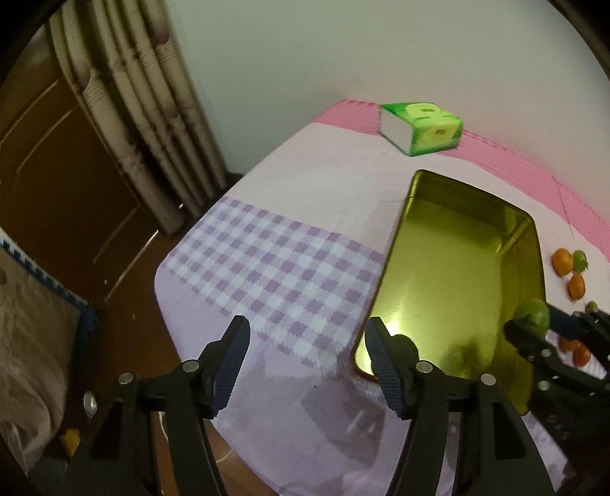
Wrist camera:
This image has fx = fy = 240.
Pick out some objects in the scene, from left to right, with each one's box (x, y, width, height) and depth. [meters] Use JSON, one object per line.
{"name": "gold metal tray", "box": [369, 170, 176, 244], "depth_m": 0.225}
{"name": "green tissue pack", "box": [379, 102, 84, 54], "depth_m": 0.291}

